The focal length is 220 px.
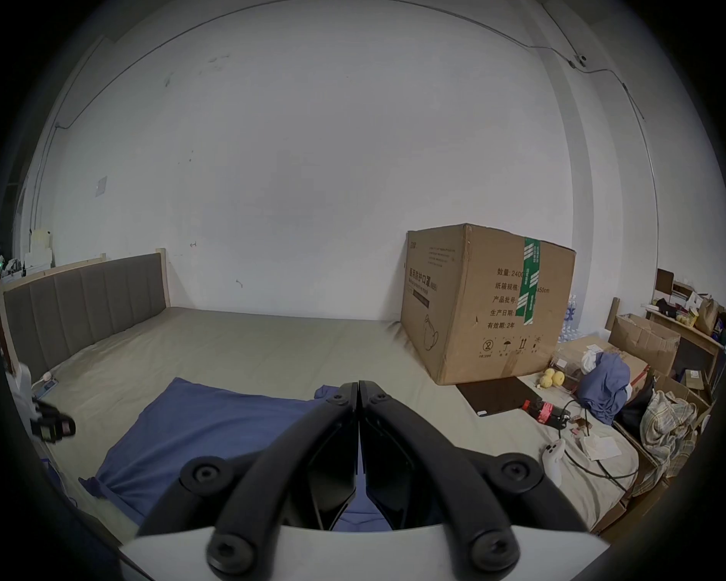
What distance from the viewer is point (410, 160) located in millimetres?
1037

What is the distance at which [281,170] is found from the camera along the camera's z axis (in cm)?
100.6

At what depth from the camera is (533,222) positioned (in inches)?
45.48

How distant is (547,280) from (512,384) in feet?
1.251

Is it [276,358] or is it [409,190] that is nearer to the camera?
[276,358]

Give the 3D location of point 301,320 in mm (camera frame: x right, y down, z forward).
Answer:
(-323, 159, 1108)

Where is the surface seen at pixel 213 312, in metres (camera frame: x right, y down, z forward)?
(-0.875, 0.129, 1.079)

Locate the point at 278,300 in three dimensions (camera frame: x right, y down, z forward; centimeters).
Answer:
(-47.2, 5.4, 116.0)

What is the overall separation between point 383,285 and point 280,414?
0.862 m

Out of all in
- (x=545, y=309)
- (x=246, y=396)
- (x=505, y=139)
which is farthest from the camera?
(x=505, y=139)

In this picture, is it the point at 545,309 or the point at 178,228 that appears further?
the point at 178,228

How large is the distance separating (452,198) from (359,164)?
54.7 centimetres

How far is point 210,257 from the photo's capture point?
3.535 feet

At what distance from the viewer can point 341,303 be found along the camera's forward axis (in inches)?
46.93

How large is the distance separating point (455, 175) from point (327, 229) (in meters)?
0.793

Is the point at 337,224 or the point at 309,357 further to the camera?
the point at 337,224

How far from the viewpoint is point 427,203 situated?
3.607 feet

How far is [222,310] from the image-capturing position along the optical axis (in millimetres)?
1152

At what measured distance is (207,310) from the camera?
114.4 centimetres

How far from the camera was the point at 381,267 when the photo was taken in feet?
3.822

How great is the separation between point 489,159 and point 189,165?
1875 millimetres

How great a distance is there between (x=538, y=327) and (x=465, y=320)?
33.4cm

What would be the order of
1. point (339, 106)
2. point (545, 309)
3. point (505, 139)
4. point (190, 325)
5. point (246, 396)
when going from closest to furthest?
point (246, 396) → point (545, 309) → point (190, 325) → point (339, 106) → point (505, 139)
